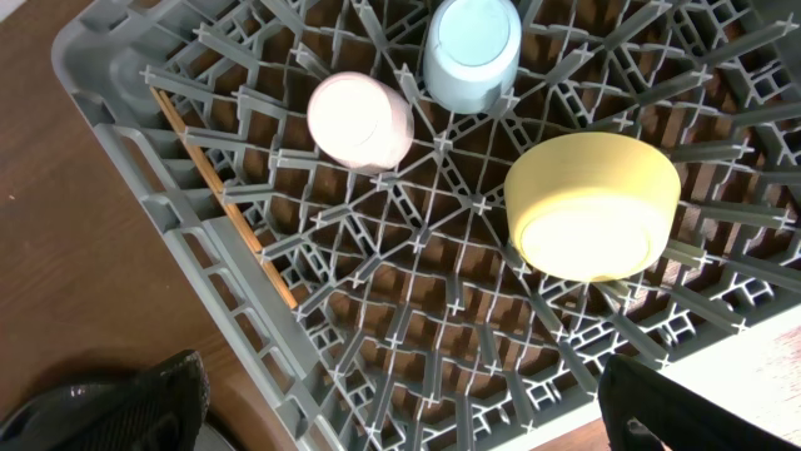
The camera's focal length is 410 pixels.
Relative to the gripper, how far over to the left or right is the thin wooden chopstick at x=227, y=207?
(A) 16.1 cm right
(B) 16.1 cm left
B
How far is the thin wooden chopstick at x=227, y=207 in front of your fingers, counting only the gripper's forward direction?
(A) 50.6 cm
(B) 15.4 cm
(C) 91.8 cm
(D) 27.9 cm
D
